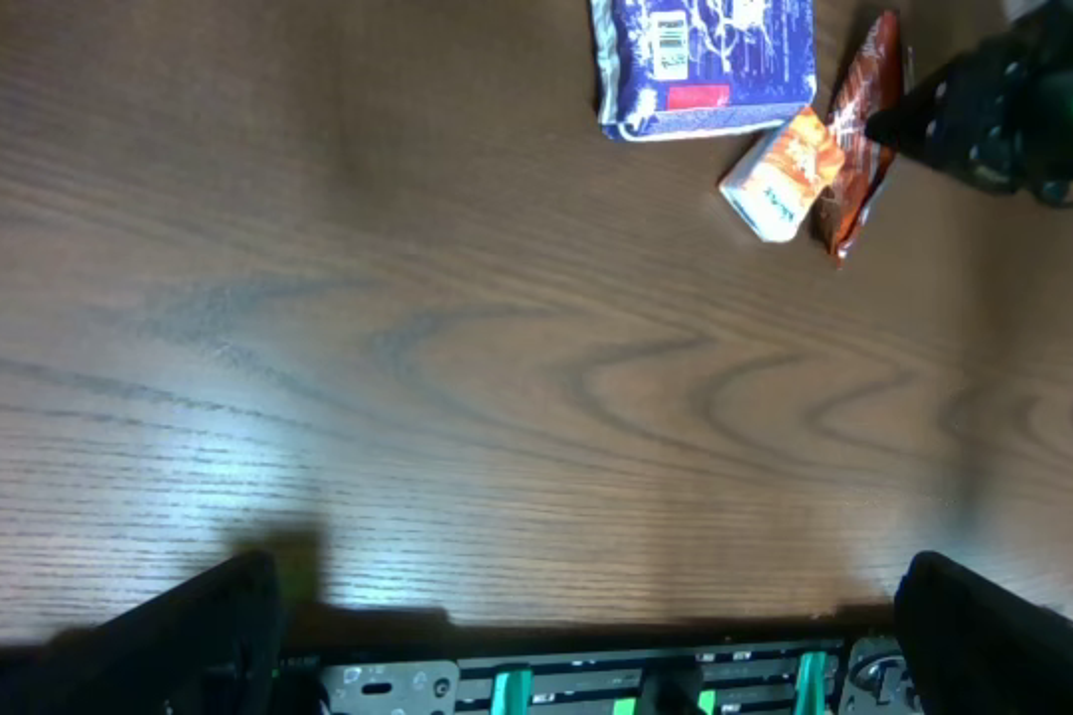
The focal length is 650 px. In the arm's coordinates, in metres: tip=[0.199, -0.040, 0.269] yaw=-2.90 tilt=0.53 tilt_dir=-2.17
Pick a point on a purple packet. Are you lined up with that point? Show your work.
Purple packet: pixel (708, 60)
Where the gripper would land: (376, 366)
Offset right in the image ≈ 0.169 m
Offset up in the image ≈ 0.166 m
Image right, in the arm's axes = (cos(yaw), sin(yaw)) = (cos(-2.90), sin(-2.90)) = (-0.971, -0.239)
Image up, in the arm's axes = (-sin(yaw), cos(yaw)) = (0.239, -0.971)
Move = offset right × image right + offset up × image up = 0.169 × (-0.971, -0.239) + 0.166 × (0.239, -0.971) = (-0.124, -0.202) m
Target = tip + move = (0.199, -0.040) + (-0.124, -0.202) = (0.075, -0.242) m
Distance to move = √((-0.124)² + (-0.202)²) = 0.237 m
Lined up (within 0.02 m)? 0.237 ≥ 0.02, so no
